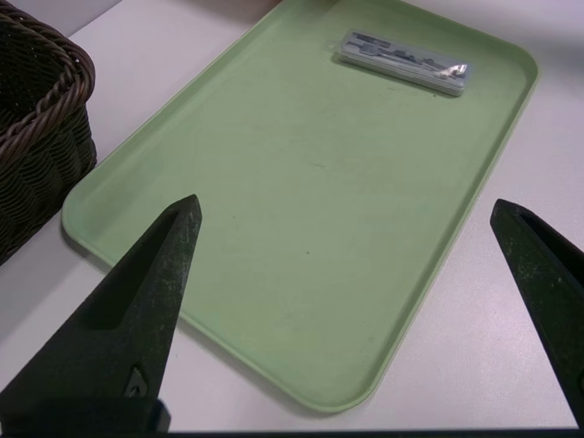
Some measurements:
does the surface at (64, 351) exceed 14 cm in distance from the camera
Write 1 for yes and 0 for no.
0
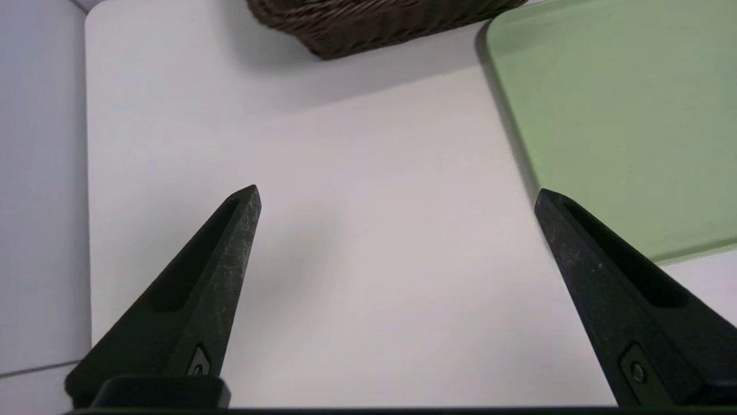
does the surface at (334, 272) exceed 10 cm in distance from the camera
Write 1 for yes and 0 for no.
1
